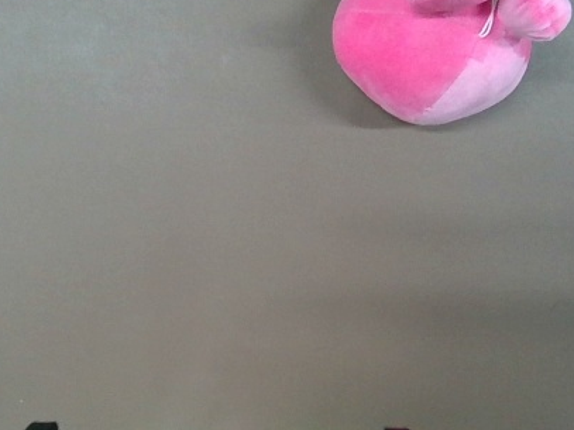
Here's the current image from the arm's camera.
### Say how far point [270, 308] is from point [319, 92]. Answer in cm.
25.6

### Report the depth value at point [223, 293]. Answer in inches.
25.7

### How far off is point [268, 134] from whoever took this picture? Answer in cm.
61.9

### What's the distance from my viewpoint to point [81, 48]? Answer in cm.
60.1

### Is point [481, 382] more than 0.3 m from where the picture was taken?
yes

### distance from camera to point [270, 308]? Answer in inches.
25.8

